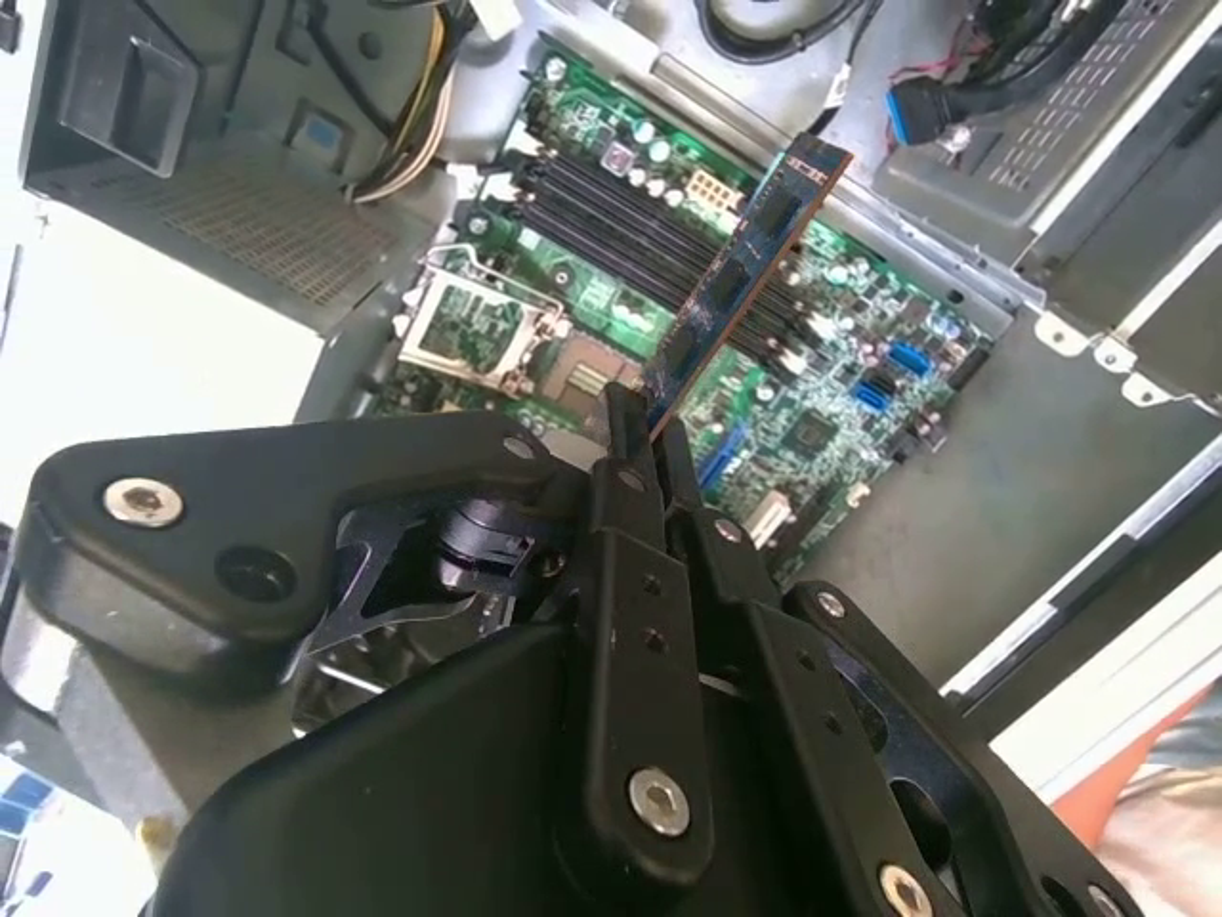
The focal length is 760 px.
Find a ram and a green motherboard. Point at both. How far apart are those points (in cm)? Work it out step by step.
Ram: pixel (749, 277), depth ≈ 14.1 cm
Green motherboard: pixel (841, 402), depth ≈ 37.7 cm
Offset in the image plane ≈ 9.0 cm
Depth offset = 37.7 - 14.1 = 23.6 cm
Distance = √(offset in the image plane² + depth offset²) = √(9.0² + 23.6²) = 25.3 cm
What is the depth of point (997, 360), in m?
0.36
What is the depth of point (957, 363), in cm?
36.4
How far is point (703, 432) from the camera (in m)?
0.39
